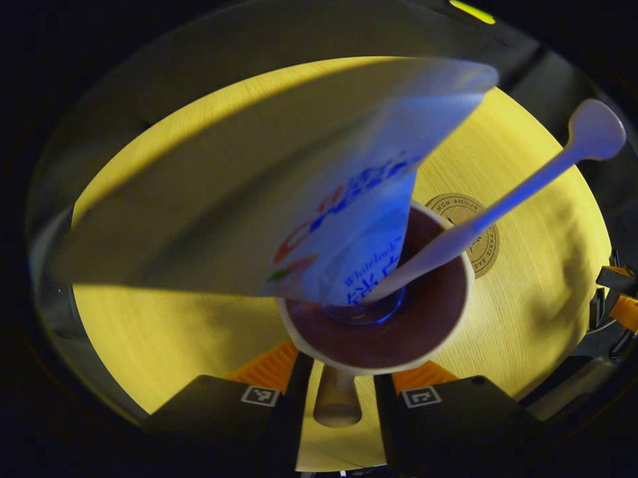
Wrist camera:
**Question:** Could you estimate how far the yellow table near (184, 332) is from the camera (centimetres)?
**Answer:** Roughly 17.2 cm from the viewpoint.

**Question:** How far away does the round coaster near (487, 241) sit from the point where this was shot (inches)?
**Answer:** It's 6.6 in away.

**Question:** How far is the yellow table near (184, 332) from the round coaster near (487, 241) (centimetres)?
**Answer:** Around 33.4 cm.

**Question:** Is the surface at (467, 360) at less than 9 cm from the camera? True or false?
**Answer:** False.

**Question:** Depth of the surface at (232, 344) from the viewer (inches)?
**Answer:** Its depth is about 6.6 in.

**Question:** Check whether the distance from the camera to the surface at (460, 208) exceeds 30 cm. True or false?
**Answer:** False.

